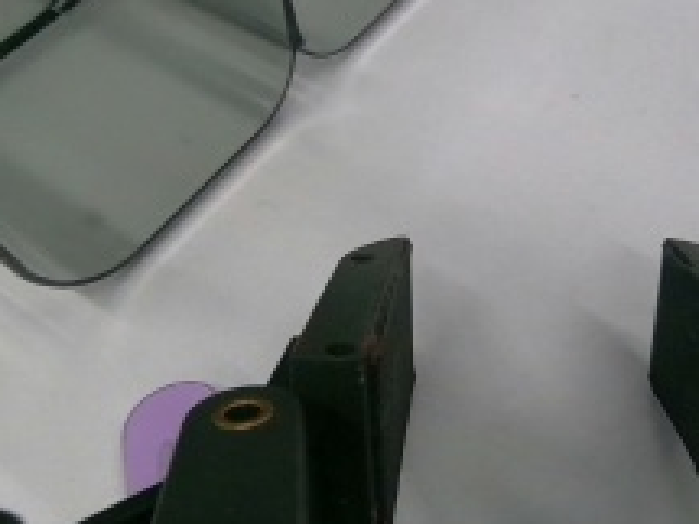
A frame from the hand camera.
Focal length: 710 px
how far is the spot at (95,118) from the spot at (664,177) in real life
(Unit: cm) Answer in a sentence.

It comes to 10.7 cm.

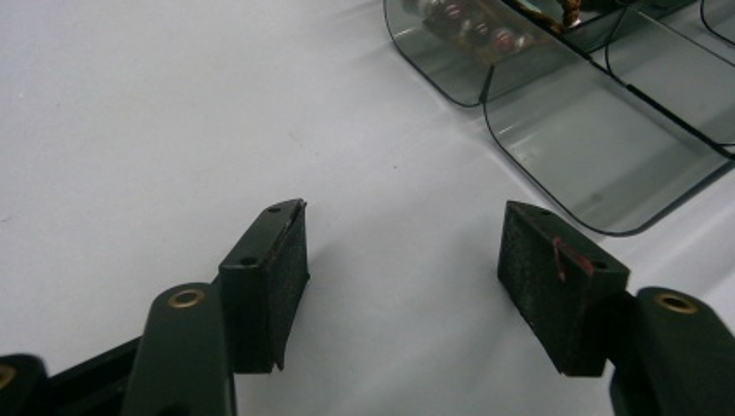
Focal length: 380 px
how far is the spot at (661,149) from the spot at (545,148) in real life
(Unit: cm) Answer in a sentence.

It comes to 3.3 cm.

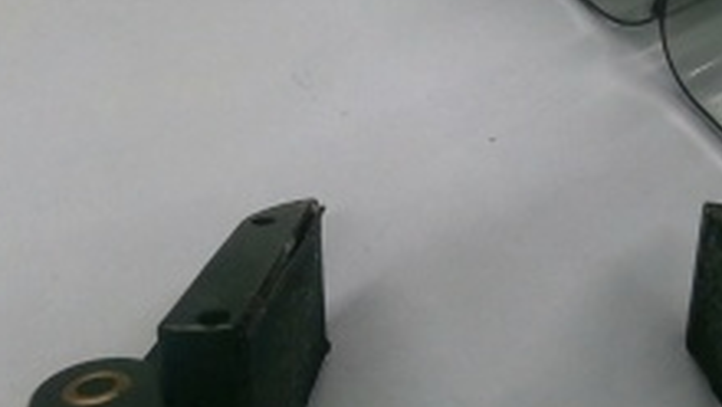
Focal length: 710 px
how far is the spot at (503,375) from the spot at (457,254) in real life
(Unit: cm) Answer in a sentence.

It comes to 2.1 cm.

